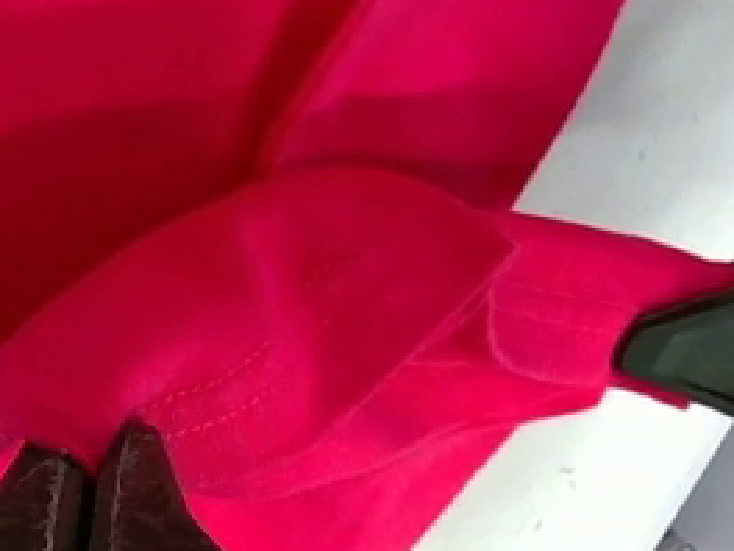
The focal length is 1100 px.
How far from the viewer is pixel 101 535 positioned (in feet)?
0.32

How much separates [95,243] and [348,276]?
5.8 cm

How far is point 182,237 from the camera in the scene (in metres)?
0.18

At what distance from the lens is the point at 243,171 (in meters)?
0.24

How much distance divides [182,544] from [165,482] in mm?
19

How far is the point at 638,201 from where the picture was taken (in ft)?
1.44

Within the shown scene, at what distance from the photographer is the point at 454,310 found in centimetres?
20.1

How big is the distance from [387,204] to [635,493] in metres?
0.51

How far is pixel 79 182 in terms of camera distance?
0.680 feet

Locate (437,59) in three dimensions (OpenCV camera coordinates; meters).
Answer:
(0.016, -0.051, 0.270)

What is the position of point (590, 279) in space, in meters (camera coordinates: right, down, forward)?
(0.051, 0.001, 0.273)

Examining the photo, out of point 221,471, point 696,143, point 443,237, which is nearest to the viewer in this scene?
point 221,471

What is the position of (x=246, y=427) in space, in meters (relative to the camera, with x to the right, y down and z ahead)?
(-0.018, 0.022, 0.161)

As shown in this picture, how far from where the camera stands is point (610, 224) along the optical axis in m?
0.43

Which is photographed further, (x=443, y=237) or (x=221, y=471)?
(x=443, y=237)

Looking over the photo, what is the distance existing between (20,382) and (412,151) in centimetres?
16.2

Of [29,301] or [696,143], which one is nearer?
[29,301]

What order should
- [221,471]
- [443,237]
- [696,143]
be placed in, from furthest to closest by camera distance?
[696,143] > [443,237] > [221,471]

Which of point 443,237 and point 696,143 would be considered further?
point 696,143

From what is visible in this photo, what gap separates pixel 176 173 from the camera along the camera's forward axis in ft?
0.74

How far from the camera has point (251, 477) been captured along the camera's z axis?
0.556ft

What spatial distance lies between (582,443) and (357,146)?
325 mm

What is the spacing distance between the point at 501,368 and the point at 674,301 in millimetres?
55
